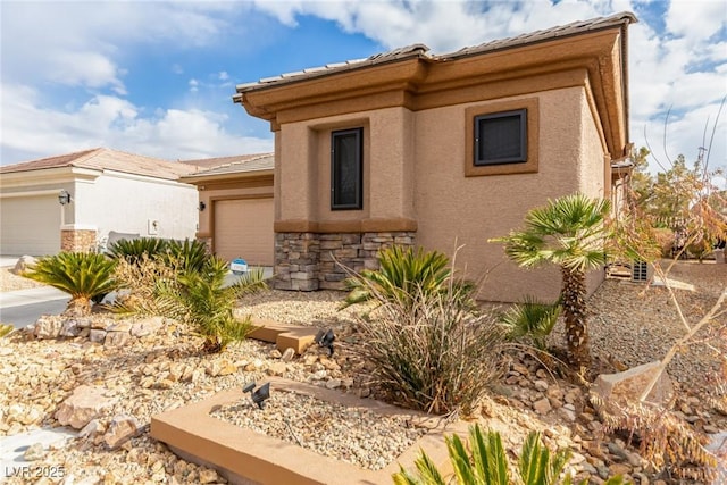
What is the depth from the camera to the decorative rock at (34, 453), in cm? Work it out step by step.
Edges: (24, 452), (45, 452)
Actual size across the view: about 19.0 cm
Apparent size = 45 - 24 = 21 px
Focal length: about 410 px
Depth = focal length * actual size / apparent size = 410 * 19.0 / 21 = 371.0 cm
